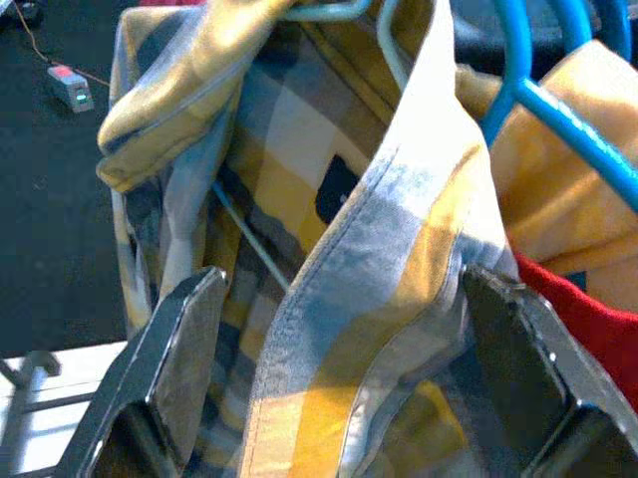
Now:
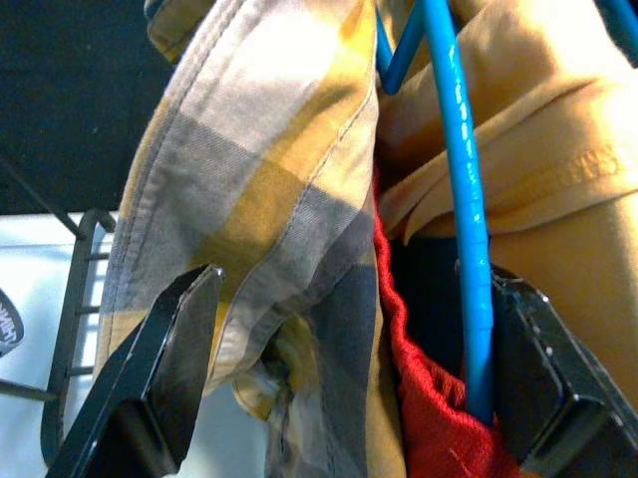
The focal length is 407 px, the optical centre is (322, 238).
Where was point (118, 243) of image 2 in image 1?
[290, 311]
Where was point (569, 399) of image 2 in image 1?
on the gripper
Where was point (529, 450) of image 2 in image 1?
on the gripper
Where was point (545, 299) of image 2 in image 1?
on the gripper
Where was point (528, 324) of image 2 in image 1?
on the gripper
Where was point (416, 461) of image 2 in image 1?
out of view
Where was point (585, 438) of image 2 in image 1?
on the gripper
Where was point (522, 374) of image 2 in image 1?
on the gripper
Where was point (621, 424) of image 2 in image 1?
on the gripper
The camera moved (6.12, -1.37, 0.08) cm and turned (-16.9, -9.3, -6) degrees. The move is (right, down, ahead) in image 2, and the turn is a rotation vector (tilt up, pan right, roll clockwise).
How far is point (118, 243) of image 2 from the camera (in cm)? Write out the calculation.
In image 1: (290, 311)
Lens distortion: small
Without the rotation = (290, 311) rotated by (16.9, 9.3, 6) degrees = (355, 190)
Parallax in x = 355 - 118 = 237 px
Pixels from centre = 355 - 322 = 33 px
Depth = (focal length * move right - pixels from centre * move ahead) / parallax = (407 * 6.12 - 33 * 0.08) / 237 = (2490.84 - 2.64) / 237 = 2488.2 / 237 = 10.5 cm
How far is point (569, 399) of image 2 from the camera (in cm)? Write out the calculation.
In image 1: it moves with the camera, so can't triangulate
Estimated depth: about 6.5 cm
